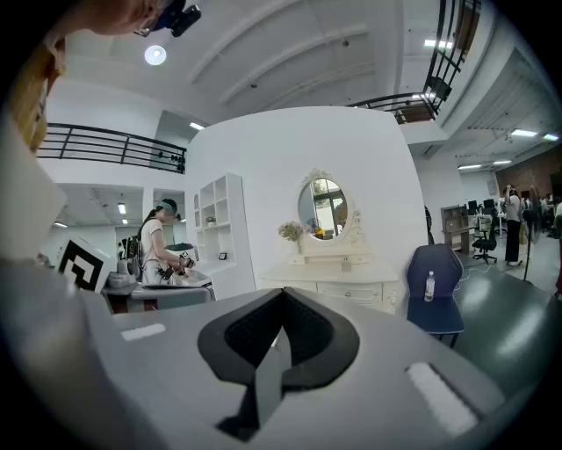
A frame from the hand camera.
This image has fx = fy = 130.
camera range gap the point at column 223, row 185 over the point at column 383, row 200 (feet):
2.2
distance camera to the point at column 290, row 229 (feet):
3.8
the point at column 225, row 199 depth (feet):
4.9
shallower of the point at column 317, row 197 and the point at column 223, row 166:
point at column 317, row 197
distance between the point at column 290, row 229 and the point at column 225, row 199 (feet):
3.0
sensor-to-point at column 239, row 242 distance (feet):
5.0
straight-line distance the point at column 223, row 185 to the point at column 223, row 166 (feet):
1.8
